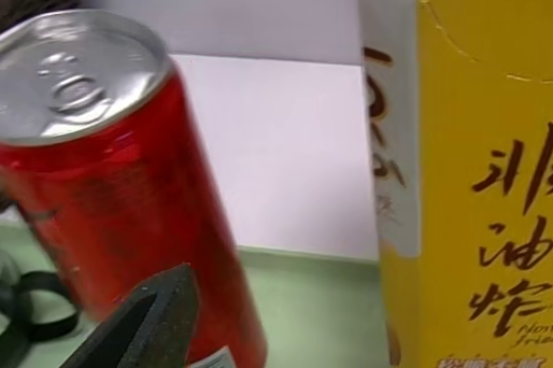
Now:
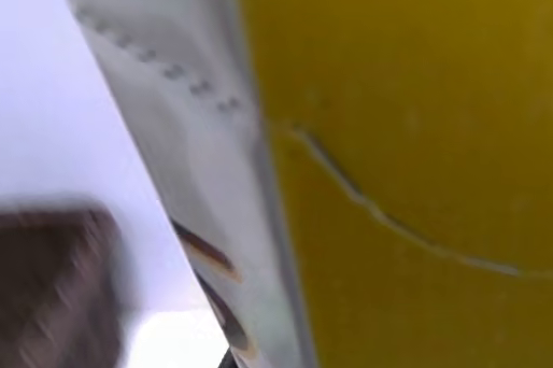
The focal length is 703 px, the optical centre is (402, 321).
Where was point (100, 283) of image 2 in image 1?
out of view
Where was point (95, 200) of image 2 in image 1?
out of view
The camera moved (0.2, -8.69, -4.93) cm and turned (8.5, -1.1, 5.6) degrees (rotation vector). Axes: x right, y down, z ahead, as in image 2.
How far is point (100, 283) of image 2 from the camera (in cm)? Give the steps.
In image 1: out of view, so can't triangulate
Depth by eye ≈ 42.8 cm
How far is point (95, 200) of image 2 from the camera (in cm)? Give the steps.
In image 1: out of view, so can't triangulate
Depth by eye ≈ 46.0 cm
